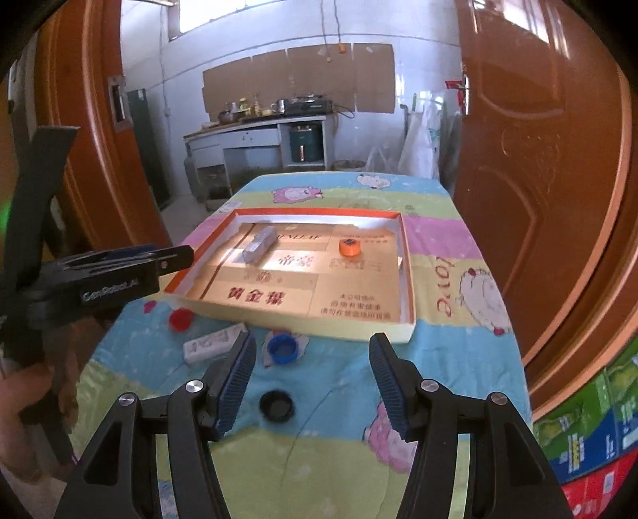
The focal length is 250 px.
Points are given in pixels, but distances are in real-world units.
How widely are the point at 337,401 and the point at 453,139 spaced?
1.71m

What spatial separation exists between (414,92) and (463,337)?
6.975 ft

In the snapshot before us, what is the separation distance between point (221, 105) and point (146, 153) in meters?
1.00

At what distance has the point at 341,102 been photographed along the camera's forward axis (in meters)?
1.70

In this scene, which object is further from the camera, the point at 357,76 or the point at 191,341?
the point at 357,76

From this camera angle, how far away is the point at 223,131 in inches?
61.72

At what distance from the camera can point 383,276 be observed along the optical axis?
11.84 inches

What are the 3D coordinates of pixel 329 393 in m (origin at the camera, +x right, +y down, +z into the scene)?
(0.013, 0.105, 0.199)

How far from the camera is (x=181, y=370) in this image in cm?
22.3

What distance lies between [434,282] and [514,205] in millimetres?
506

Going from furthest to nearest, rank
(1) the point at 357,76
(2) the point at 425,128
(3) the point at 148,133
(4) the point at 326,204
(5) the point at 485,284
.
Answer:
(3) the point at 148,133 → (1) the point at 357,76 → (2) the point at 425,128 → (4) the point at 326,204 → (5) the point at 485,284

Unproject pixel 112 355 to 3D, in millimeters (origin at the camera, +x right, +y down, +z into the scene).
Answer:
(-265, 108, 228)

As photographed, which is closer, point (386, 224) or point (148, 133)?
point (386, 224)

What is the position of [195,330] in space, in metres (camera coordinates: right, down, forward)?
(-0.141, 0.068, 0.263)

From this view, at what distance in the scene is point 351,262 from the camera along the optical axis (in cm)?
32.4

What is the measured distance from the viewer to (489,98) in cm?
50.3

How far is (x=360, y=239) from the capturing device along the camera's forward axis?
36.8 cm

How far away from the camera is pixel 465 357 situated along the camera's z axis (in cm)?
20.7

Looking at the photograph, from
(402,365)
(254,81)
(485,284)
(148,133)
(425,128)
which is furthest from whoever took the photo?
(148,133)

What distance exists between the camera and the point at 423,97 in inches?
59.43

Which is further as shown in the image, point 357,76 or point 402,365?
point 357,76

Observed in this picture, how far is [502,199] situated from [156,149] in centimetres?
309.3

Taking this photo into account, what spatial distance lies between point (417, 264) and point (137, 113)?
295.1cm
